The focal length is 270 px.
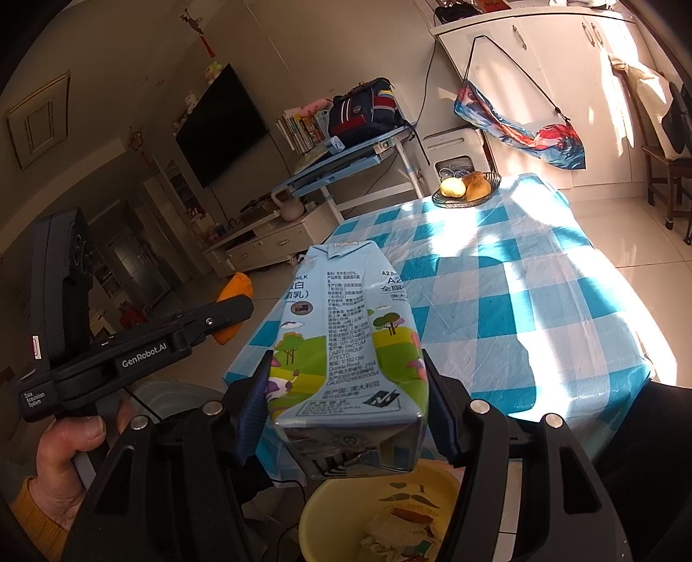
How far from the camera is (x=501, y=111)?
0.820 metres

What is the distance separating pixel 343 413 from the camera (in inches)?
3.03

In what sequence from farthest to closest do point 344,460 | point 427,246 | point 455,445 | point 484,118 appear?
point 484,118, point 427,246, point 344,460, point 455,445

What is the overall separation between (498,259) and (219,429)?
1.031 ft

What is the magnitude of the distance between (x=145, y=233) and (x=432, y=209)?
5.094 metres

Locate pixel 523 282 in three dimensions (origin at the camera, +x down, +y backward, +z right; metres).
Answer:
(-0.008, -0.227, 0.180)

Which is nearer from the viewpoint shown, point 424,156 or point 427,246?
point 427,246

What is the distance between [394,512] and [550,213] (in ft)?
1.856

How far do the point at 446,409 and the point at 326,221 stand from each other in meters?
1.748

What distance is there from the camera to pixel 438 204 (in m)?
0.473

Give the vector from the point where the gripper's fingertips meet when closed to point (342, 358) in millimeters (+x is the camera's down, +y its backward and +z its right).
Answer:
(-11, 32, -3)

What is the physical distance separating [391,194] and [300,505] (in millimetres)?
1479

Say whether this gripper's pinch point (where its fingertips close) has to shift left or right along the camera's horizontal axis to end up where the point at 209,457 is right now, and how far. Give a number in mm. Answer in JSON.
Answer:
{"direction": "left", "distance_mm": 37}

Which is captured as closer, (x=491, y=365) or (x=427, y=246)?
(x=491, y=365)

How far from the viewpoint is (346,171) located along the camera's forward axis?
116.5 centimetres

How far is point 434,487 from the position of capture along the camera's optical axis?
0.949ft

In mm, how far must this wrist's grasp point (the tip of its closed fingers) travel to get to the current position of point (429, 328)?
146

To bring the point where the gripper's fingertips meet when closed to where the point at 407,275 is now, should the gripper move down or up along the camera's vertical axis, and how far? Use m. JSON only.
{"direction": "up", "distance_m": 0.056}

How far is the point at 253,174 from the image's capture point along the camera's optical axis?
2.028m

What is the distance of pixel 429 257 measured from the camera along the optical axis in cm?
35.8

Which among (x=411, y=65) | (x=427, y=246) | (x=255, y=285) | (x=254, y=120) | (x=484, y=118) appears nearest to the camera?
(x=427, y=246)

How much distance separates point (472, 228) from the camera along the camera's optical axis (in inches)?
14.12

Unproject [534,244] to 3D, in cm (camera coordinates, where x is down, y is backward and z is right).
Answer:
(-5.6, -26.0, 22.7)

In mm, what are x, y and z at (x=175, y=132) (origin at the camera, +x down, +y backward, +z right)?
(-1606, -1925, -1740)

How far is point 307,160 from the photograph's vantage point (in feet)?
4.379

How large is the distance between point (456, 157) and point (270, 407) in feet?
4.358

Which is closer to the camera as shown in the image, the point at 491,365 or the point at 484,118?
the point at 491,365
